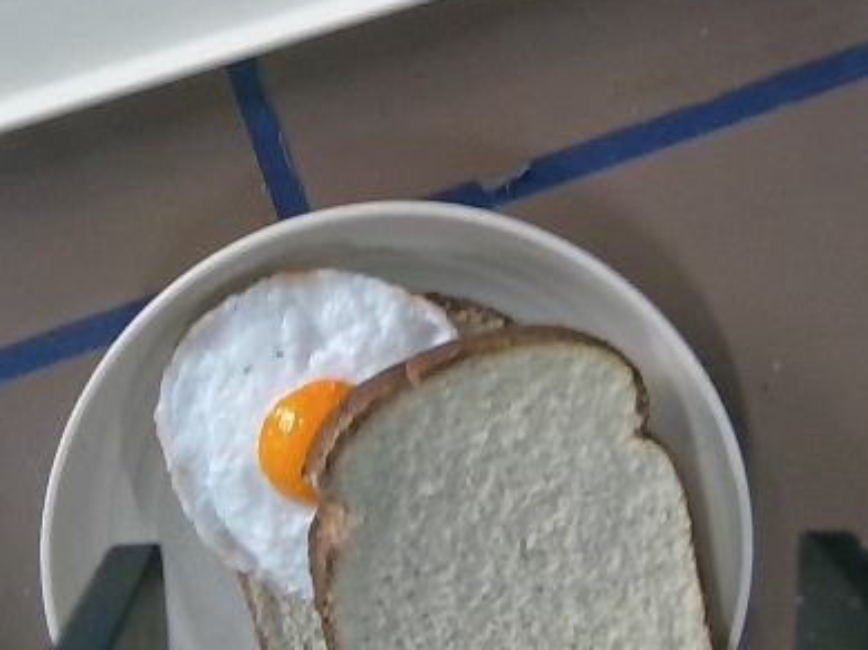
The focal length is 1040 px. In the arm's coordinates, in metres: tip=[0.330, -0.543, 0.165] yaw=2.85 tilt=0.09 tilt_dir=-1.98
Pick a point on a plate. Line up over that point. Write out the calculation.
Plate: pixel (108, 492)
Going straight down, the gripper lands at: (441, 404)
Error right in the image ≈ -0.094 m
Error up in the image ≈ -0.029 m
Image right, in the arm's axes = (cos(yaw), sin(yaw)) = (cos(2.85), sin(2.85)) = (-0.958, 0.287)
Image up, in the arm's axes = (-sin(yaw), cos(yaw)) = (-0.287, -0.958)
Move = error right · image right + error up · image up = -0.094 · (-0.958, 0.287) + (-0.029) · (-0.287, -0.958) = (0.098, 0.001) m
New position = tip + move = (0.330, -0.543) + (0.098, 0.001) = (0.428, -0.542) m
Distance to move = √(0.098² + 0.001²) = 0.098 m
Lined up before the move (within 0.02 m)? 0.098 ≥ 0.02, so no
